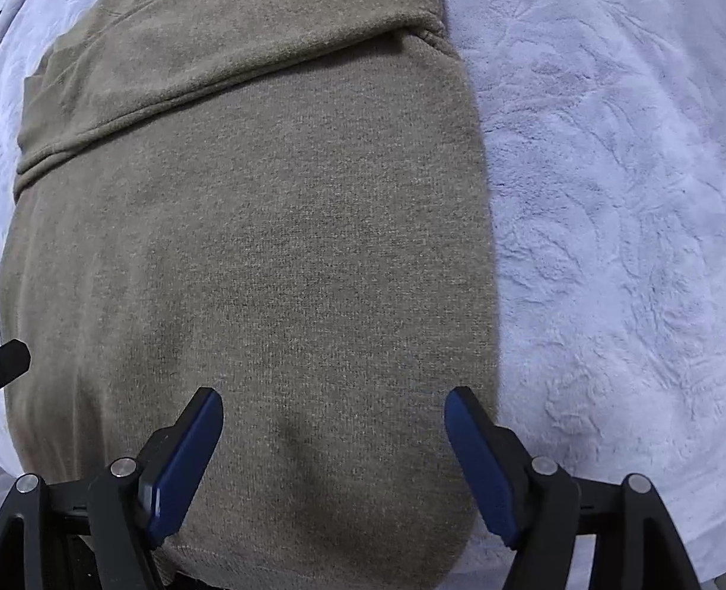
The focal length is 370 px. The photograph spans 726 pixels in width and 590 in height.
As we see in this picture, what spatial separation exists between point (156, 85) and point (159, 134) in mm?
46

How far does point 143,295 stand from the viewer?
0.17 m

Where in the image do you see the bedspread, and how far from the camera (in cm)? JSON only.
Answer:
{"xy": [638, 190], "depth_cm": 12.4}

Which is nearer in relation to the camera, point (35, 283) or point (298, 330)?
point (298, 330)

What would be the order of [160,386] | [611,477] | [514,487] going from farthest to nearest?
1. [160,386]
2. [611,477]
3. [514,487]

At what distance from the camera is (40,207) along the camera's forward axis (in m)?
0.21

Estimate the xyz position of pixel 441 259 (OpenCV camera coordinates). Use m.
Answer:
(0.031, -0.014, 0.142)

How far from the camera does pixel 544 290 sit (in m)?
0.14

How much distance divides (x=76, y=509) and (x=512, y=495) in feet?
0.35

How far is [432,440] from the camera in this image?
0.14m

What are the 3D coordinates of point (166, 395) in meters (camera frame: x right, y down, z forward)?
(-0.101, 0.053, 0.165)

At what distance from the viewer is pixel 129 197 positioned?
0.611 ft

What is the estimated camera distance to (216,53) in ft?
0.59

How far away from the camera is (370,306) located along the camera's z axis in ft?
0.48

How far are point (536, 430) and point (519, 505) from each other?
8.2 centimetres

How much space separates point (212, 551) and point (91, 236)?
0.699 ft

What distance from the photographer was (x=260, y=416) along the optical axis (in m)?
0.15

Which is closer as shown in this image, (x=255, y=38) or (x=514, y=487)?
(x=514, y=487)
